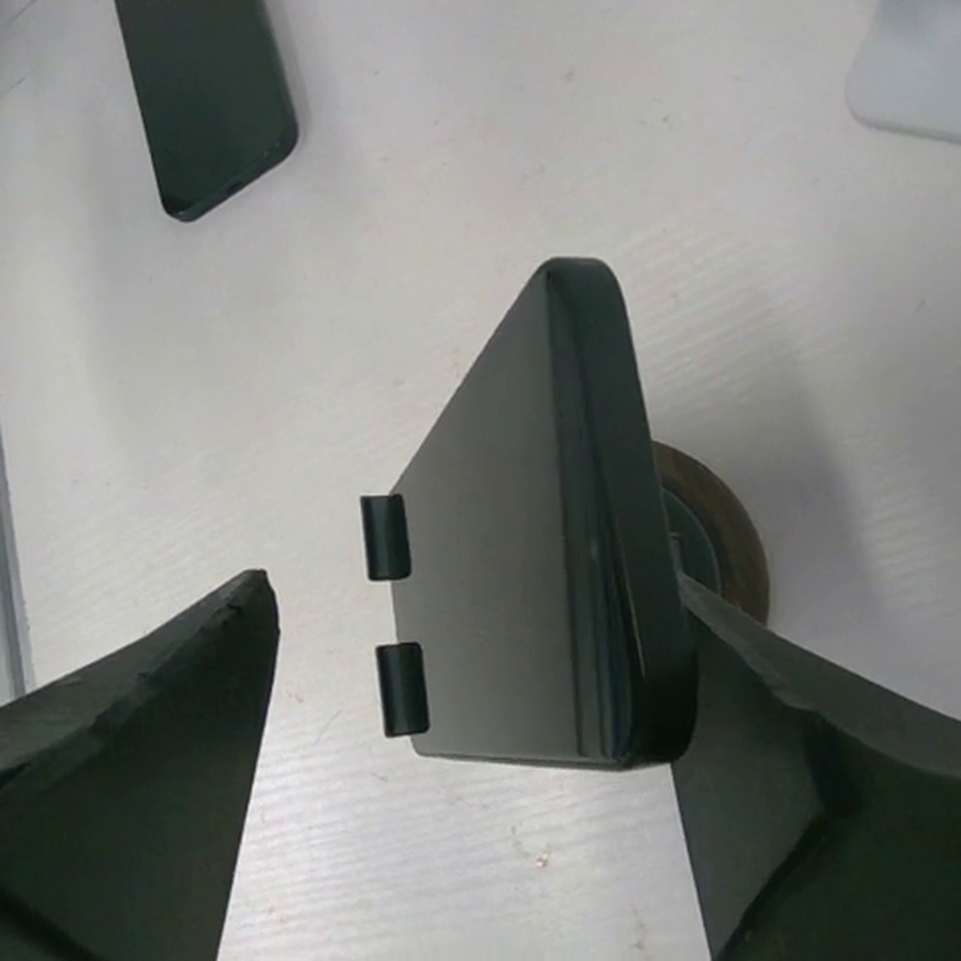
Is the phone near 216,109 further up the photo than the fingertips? Yep
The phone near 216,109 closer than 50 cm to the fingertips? Yep
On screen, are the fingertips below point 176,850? Nope
